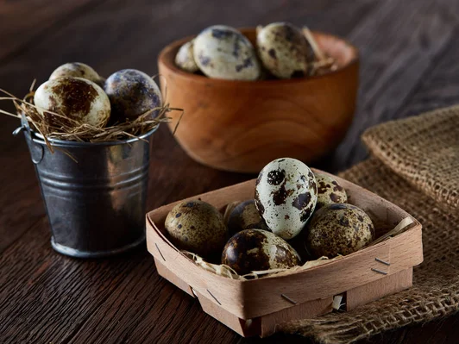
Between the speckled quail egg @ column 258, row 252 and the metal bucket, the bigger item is the metal bucket.
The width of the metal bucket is 52 mm.
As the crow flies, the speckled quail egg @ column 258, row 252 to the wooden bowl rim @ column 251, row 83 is 145 mm.
